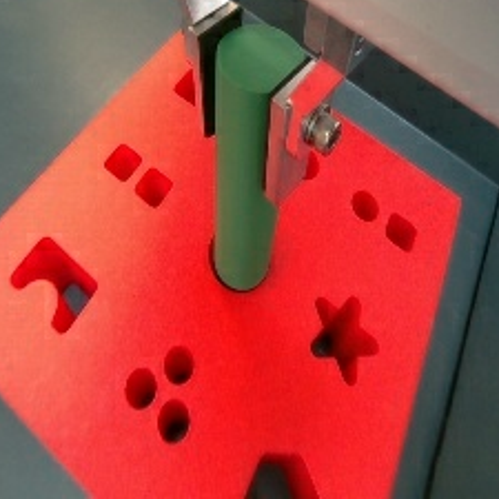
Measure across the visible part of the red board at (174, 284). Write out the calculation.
True size ≈ 23.5 cm
Edges: (16, 206), (413, 402)
Size in the image = √((413 - 16)² + (402 - 206)²) = 443 px
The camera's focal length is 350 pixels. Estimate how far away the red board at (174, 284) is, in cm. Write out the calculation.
Distance = focal length · true size / size in the image = 350 · 23.5 / 443 = 18.6 cm
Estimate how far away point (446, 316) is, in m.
0.254
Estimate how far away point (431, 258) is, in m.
0.214
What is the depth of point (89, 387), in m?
0.166
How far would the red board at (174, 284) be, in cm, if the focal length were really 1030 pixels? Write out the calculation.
Distance = focal length · true size / size in the image = 1030 · 23.5 / 443 = 54.6 cm
